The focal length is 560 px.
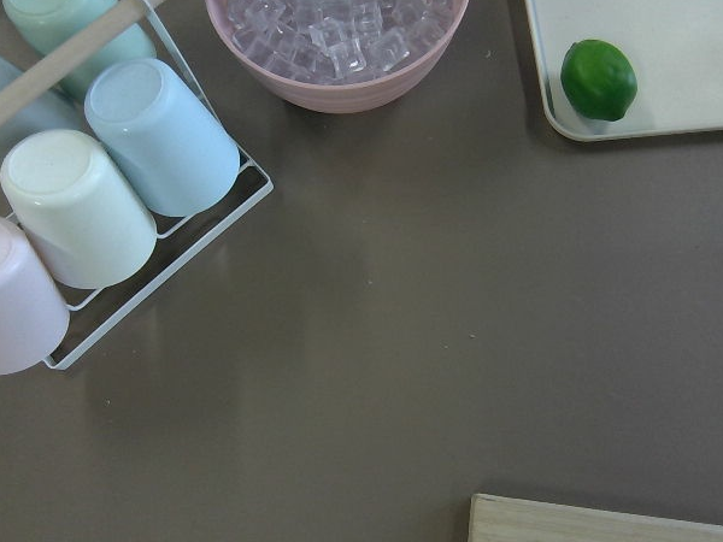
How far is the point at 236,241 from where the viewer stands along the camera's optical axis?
463 millimetres

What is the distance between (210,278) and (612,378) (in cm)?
32.4

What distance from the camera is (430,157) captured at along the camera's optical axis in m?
0.48

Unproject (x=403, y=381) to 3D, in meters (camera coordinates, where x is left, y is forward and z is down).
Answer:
(-0.032, 0.430, 0.085)

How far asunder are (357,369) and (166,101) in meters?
0.23

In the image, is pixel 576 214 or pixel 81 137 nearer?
pixel 81 137

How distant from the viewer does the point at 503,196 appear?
46.5 centimetres

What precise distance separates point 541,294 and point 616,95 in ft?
0.55

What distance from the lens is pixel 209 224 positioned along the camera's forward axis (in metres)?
0.46

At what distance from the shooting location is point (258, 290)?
452 millimetres

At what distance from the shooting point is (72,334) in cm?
44.0

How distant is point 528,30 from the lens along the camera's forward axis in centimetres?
50.5

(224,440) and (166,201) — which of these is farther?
(224,440)

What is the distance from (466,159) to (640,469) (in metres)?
0.27

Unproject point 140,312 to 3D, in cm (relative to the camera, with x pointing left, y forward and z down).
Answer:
(17.8, 45.1, 3.3)

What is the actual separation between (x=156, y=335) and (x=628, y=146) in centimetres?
41.9

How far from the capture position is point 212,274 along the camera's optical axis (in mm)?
457

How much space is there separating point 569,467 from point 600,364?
0.08 metres

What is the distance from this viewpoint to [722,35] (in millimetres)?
496

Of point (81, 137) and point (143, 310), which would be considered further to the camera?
point (143, 310)

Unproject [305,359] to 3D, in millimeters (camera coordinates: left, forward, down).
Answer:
(44, 437, 69)

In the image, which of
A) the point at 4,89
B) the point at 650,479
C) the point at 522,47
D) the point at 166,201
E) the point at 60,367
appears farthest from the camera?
the point at 522,47

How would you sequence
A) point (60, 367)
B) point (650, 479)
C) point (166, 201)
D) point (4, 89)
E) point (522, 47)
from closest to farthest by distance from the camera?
point (4, 89) → point (166, 201) → point (650, 479) → point (60, 367) → point (522, 47)
